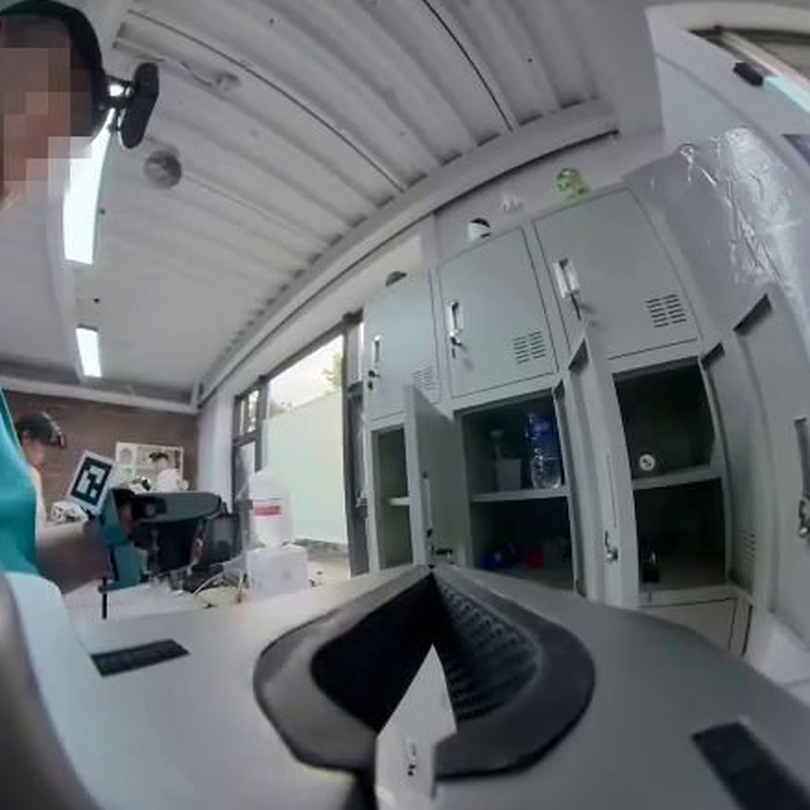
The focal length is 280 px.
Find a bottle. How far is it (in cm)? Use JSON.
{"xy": [543, 432], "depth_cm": 62.7}
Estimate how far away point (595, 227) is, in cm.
51.2
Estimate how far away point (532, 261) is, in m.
0.60
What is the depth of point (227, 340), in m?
2.77
